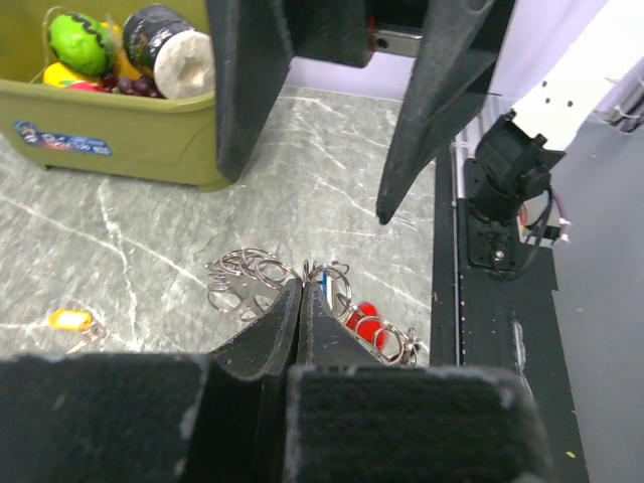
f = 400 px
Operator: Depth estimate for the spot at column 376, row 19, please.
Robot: ~17.8 centimeters
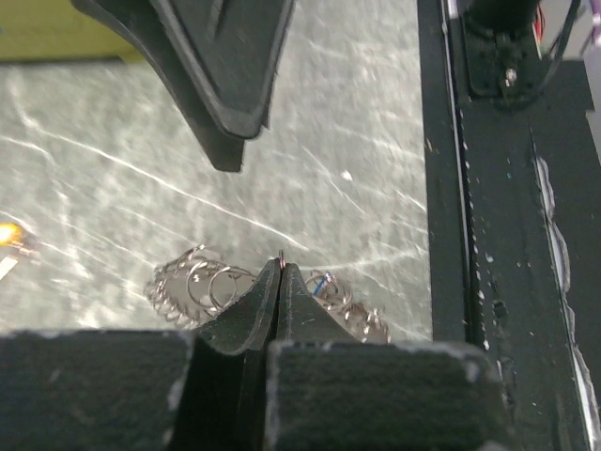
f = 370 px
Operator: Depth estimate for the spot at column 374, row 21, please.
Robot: ~42.2 centimeters
